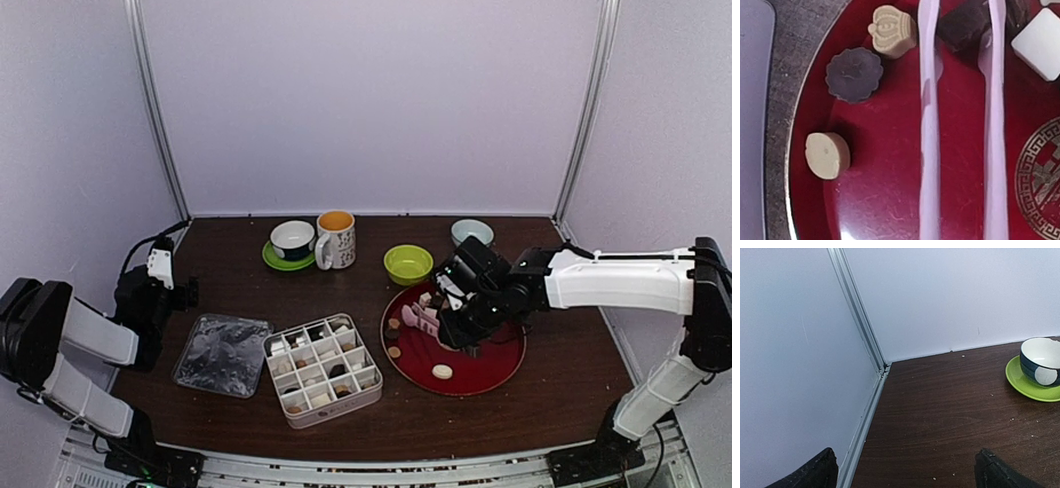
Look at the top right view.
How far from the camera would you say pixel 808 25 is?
205 mm

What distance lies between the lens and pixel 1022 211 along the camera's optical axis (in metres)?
0.155

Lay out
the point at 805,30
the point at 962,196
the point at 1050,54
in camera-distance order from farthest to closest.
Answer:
the point at 805,30 > the point at 962,196 > the point at 1050,54

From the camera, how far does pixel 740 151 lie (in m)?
0.181

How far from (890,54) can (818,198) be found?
0.288ft

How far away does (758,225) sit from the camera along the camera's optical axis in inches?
7.61

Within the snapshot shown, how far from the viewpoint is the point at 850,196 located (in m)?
0.181

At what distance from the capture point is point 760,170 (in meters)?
0.198

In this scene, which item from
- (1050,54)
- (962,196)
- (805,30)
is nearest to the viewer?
(1050,54)

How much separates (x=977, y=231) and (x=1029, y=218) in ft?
0.092

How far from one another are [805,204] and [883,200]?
0.140 feet

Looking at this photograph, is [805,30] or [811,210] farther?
[805,30]

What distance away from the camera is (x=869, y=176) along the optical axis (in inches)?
7.03

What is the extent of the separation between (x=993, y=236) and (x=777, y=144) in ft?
0.510

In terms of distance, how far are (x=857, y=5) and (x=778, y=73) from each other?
0.073m

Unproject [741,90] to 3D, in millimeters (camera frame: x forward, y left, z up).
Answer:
(182, 94, 18)

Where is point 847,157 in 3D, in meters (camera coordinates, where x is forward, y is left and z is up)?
(0.174, 0.028, -0.019)

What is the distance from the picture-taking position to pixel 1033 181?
0.155 meters

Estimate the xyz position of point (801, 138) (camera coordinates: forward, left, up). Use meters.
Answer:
(0.172, 0.052, -0.009)

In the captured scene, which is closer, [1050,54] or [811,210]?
[1050,54]

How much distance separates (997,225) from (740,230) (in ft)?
0.507

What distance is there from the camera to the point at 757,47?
195 millimetres
